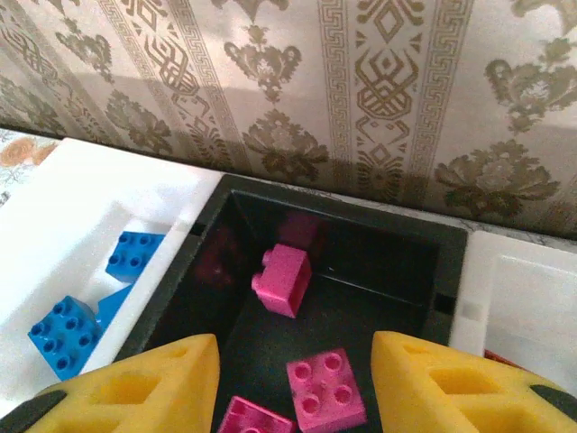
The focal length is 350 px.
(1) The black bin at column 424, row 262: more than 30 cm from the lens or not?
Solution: no
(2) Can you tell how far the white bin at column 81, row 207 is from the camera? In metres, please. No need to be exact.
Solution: 0.24 m
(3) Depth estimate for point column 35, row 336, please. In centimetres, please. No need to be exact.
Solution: 21 cm
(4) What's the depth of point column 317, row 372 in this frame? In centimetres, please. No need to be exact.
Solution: 18 cm
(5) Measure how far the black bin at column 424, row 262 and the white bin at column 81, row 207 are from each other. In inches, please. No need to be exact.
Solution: 9 in
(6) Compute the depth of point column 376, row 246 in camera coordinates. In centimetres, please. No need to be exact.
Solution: 17 cm
